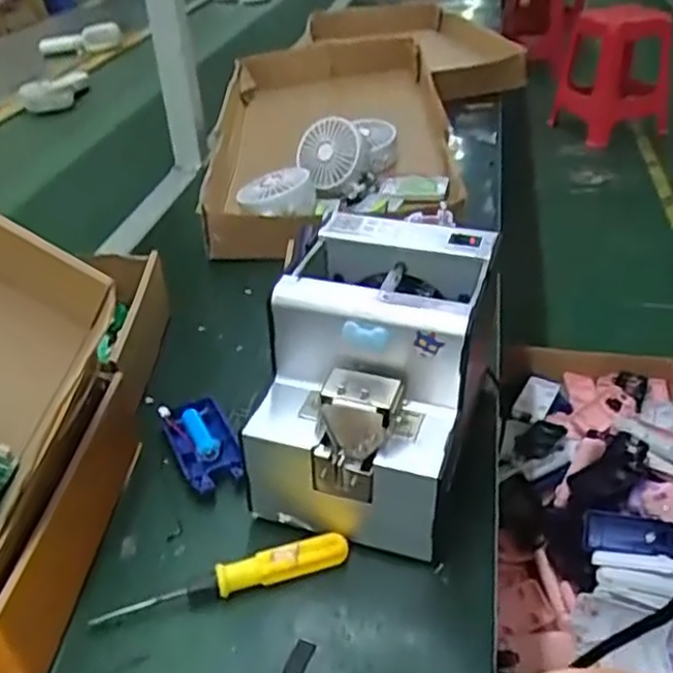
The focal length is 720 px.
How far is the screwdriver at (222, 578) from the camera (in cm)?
43.8
